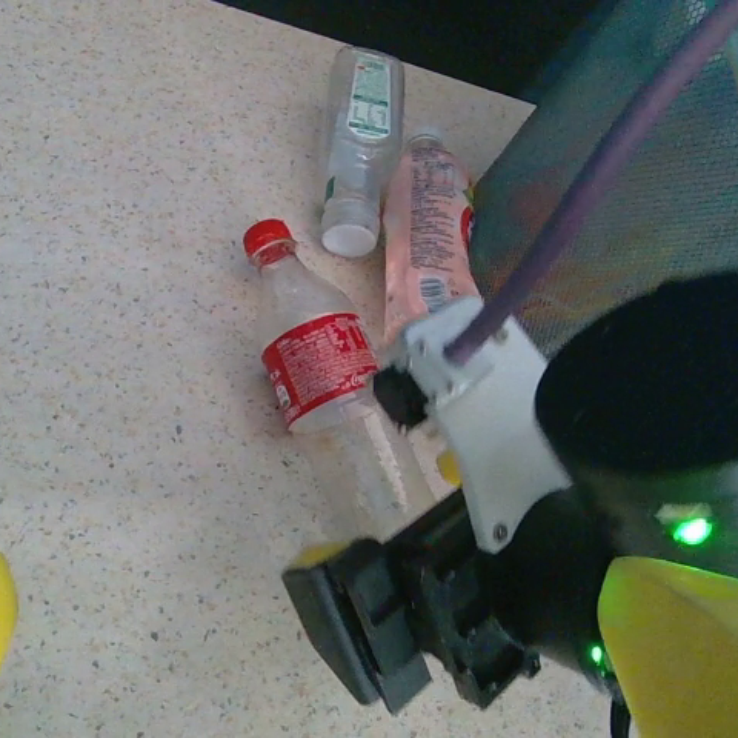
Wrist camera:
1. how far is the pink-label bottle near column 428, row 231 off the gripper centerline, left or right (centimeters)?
8.1cm to the right, approximately.
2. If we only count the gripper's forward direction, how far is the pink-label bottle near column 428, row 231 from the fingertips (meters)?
0.337m from the fingertips.
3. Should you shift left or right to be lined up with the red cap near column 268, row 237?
My answer: left.
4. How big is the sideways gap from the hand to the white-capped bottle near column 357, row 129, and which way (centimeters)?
About 3.5cm to the right, I think.
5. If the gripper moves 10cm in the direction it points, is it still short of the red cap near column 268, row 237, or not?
Yes
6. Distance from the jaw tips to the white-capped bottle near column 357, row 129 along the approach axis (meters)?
Still 0.389m.
